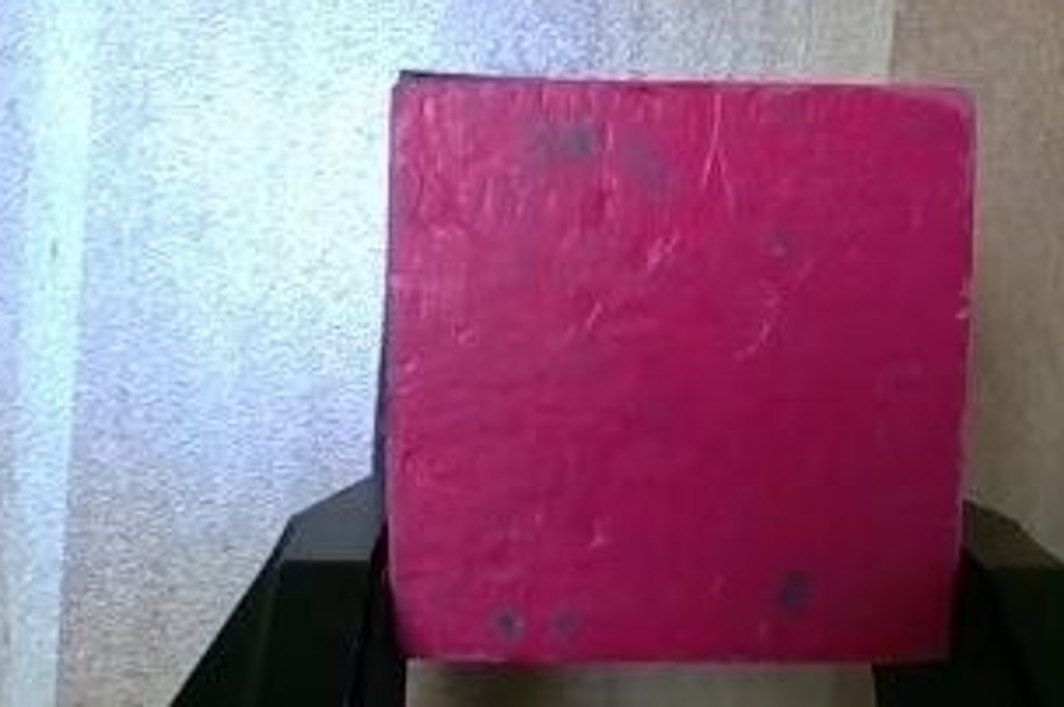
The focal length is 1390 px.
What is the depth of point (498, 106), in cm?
9.6
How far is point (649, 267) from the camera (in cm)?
9.7
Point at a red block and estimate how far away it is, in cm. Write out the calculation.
Location: (680, 302)
Opposite edges: (386, 367), (964, 379)
Size in pixels = √((964 - 386)² + (379 - 367)²) = 578 px
Real size ≈ 4.1 cm
Distance from the camera = focal length · real size / size in pixels = 1390 · 4.1 / 578 = 9.9 cm
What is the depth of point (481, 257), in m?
0.097
